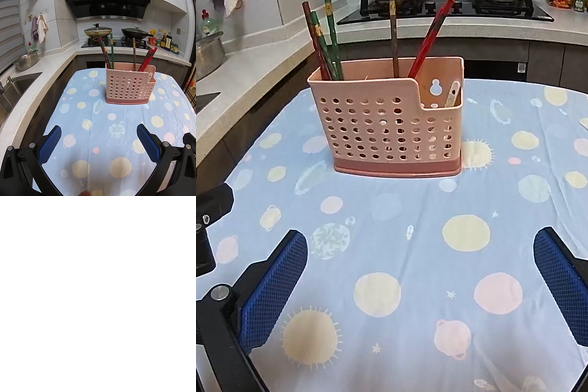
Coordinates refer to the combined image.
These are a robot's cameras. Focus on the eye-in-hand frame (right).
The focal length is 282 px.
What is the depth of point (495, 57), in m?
0.819
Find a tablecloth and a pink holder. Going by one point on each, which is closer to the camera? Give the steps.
Tablecloth: pixel (464, 258), depth ≈ 28.3 cm
Pink holder: pixel (392, 118), depth ≈ 32.5 cm
Compare the depths: 28.3 < 32.5
Closer: tablecloth
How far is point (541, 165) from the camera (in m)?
0.379
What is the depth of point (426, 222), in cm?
32.4
